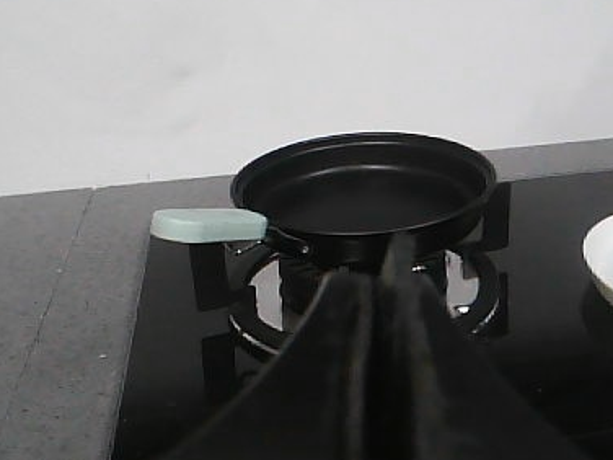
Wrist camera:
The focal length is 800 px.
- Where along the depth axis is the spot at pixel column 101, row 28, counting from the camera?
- 27.6 inches.
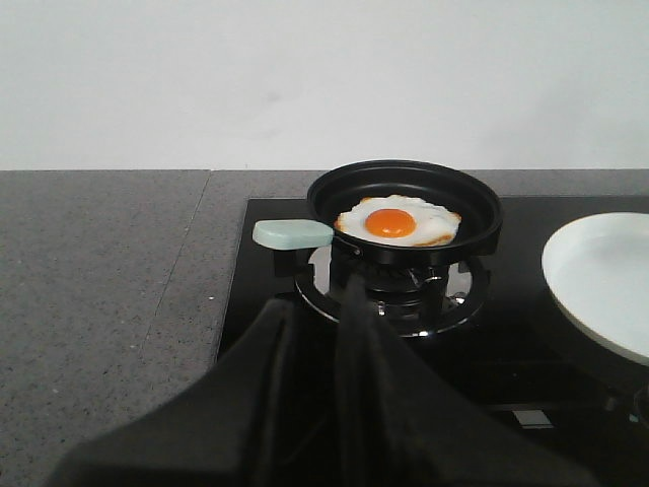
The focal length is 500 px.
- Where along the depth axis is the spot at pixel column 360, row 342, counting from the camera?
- 3.9 inches.
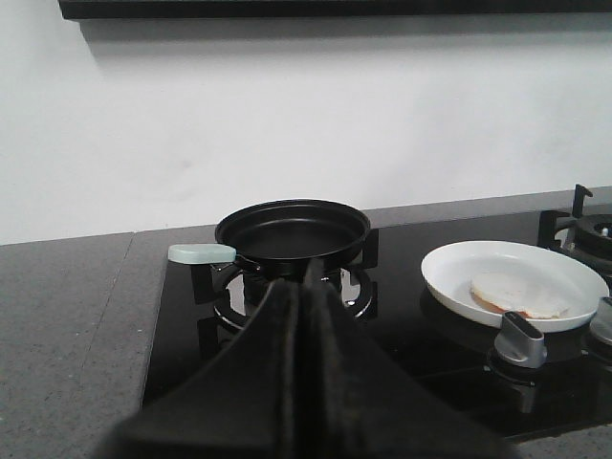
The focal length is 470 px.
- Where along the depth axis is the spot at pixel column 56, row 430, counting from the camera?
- 14.0 inches.
